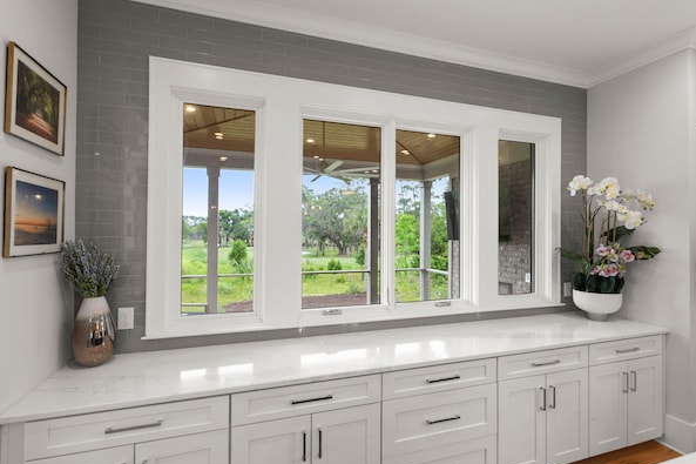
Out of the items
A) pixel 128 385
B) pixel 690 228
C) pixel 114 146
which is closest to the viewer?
pixel 128 385

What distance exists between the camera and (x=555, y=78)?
3.18 m

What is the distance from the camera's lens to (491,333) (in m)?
2.65

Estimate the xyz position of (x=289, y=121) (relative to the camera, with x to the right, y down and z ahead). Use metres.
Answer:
(-0.36, -0.67, 2.46)

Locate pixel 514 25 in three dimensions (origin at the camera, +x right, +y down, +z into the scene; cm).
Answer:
(106, -132, 255)

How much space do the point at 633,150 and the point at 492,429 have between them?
7.54 feet

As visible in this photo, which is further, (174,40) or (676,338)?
(676,338)

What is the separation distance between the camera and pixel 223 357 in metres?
2.14

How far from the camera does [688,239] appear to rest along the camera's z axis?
263cm

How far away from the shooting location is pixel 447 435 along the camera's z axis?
7.04 feet

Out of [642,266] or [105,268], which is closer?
[105,268]

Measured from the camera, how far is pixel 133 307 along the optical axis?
2.19m

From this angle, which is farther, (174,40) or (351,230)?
(351,230)

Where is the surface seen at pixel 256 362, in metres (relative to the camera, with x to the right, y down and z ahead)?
(-0.46, 0.66, 2.06)

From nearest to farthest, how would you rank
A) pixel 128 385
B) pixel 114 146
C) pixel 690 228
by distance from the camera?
pixel 128 385 < pixel 114 146 < pixel 690 228

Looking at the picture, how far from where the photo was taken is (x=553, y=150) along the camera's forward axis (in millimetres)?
3206

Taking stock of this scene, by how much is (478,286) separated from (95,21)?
285 centimetres

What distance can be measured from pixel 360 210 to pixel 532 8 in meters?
1.60

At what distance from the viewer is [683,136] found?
2661 mm

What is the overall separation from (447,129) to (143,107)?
199 cm

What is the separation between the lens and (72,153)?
6.74 ft

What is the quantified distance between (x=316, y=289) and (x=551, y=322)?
1.76 m

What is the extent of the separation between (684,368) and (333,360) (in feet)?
7.91
